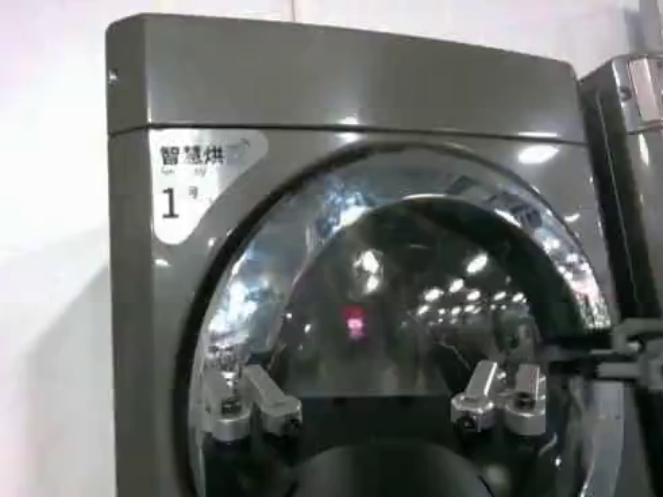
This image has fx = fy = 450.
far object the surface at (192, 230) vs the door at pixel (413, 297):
The door at pixel (413, 297).
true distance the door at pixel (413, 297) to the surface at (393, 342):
2.4 inches.
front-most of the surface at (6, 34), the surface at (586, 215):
The surface at (586, 215).
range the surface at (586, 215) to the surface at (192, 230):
21.1 inches.
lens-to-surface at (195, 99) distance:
19.2 inches.
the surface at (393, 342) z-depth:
20.9 inches.
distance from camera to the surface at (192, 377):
17.7 inches.
